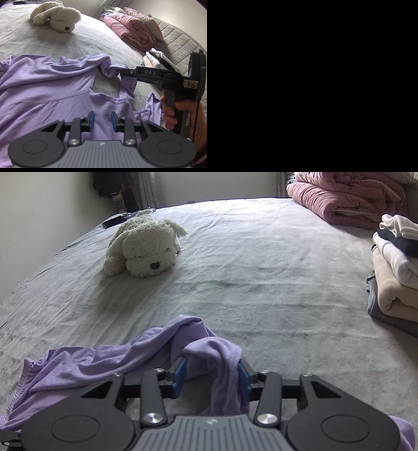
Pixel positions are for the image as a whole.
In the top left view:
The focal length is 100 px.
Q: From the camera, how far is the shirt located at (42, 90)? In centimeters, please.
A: about 13.3 cm
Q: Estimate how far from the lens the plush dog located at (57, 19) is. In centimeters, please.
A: about 27.2 cm
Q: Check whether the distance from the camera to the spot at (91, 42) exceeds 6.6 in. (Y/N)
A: Y
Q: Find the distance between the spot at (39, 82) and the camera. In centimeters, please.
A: about 13.8 cm
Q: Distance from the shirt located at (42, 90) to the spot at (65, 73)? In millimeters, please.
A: about 59 mm
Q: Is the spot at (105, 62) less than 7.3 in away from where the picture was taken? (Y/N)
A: N
